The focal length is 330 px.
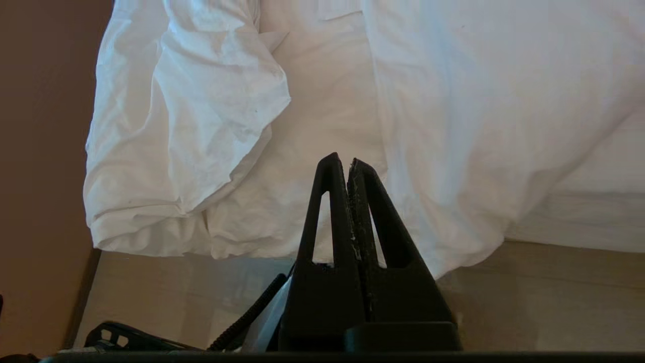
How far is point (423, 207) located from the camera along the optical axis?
13.60 inches

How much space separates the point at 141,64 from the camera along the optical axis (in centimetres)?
53.8

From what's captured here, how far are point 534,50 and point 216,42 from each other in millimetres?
384

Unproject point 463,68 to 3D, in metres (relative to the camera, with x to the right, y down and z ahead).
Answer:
(0.139, -0.114, 0.326)

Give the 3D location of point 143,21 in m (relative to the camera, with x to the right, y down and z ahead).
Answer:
(-0.316, -0.283, 0.569)

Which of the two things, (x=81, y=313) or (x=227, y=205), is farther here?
(x=81, y=313)

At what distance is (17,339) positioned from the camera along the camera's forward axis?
1264 millimetres

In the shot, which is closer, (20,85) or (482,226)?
(482,226)

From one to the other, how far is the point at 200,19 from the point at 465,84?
1.296 feet

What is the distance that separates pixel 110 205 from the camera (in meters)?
0.482

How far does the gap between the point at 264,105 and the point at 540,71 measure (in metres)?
0.267

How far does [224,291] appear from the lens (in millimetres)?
1165

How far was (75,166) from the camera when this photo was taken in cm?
142.1

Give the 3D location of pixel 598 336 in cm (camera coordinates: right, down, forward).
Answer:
(61.5, 34.2, 72.9)

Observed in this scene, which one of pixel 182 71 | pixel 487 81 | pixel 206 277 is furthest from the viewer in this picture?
pixel 206 277

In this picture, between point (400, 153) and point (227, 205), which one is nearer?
point (400, 153)

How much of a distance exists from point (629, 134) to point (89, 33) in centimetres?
188.4

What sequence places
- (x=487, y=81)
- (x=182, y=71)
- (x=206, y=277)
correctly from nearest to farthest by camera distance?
1. (x=487, y=81)
2. (x=182, y=71)
3. (x=206, y=277)

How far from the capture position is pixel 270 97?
0.365 meters

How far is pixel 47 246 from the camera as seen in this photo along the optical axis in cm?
133.9

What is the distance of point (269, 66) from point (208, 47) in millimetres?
127

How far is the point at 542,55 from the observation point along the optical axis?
0.928ft

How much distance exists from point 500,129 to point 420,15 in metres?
0.197
